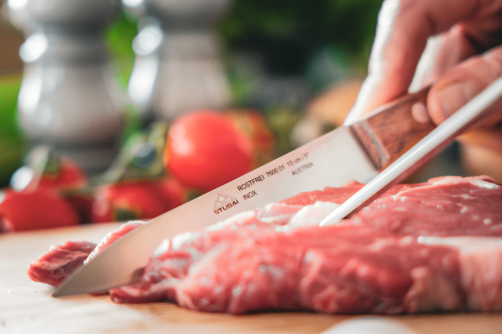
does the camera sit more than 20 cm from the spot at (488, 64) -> yes
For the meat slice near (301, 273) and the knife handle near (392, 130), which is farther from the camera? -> the knife handle
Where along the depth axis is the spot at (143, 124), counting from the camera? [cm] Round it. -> 52 cm
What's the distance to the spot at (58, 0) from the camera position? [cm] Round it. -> 47 cm
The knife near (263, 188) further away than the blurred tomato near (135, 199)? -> no
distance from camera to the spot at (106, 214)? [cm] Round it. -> 39 cm
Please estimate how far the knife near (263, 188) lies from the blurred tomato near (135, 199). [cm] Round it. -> 15 cm
